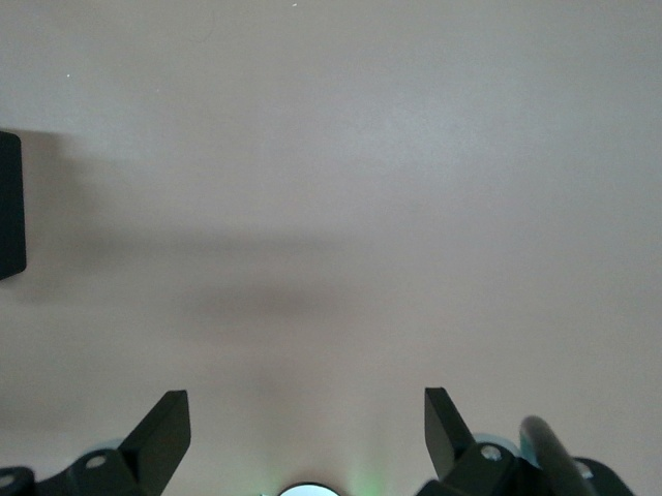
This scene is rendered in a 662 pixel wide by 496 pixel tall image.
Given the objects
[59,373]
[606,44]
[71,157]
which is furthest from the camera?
[59,373]

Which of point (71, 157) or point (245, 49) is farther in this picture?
point (71, 157)

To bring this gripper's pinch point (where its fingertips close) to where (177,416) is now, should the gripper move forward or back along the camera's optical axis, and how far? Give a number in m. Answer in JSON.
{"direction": "back", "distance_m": 0.025}

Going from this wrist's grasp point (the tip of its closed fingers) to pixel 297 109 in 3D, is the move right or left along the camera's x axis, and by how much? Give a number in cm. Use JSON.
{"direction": "left", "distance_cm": 4.4}

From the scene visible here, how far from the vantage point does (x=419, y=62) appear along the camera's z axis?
1.914 ft

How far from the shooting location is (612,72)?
0.575 meters

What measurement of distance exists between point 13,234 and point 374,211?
565 mm

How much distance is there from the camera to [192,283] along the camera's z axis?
25.86 inches

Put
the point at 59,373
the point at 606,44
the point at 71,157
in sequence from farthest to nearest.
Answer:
the point at 59,373 > the point at 71,157 > the point at 606,44

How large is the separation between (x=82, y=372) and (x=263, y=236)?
16.04 inches

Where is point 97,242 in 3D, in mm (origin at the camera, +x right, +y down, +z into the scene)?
(-386, -12, 651)

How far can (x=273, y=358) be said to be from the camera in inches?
26.53

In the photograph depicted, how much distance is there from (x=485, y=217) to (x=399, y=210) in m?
0.133

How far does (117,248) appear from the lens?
652mm

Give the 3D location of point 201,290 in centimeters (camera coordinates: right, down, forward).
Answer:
(-21.8, 6.8, 65.8)

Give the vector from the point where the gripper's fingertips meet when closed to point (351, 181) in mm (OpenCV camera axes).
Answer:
(38, -165, 454)

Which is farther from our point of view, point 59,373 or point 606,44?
point 59,373

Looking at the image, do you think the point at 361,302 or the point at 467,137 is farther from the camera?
the point at 361,302

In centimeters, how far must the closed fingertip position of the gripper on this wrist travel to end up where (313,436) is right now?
59.7

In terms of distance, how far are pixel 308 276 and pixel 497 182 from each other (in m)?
0.326

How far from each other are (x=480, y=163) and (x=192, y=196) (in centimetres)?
44.8

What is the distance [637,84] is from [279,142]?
0.531 metres

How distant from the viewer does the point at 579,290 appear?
2.076 ft

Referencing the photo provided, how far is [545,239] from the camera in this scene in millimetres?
621

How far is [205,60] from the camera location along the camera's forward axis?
1.950 feet

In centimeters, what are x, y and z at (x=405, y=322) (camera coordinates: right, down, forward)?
(11.8, 12.0, 65.4)

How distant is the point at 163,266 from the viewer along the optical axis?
2.144 feet
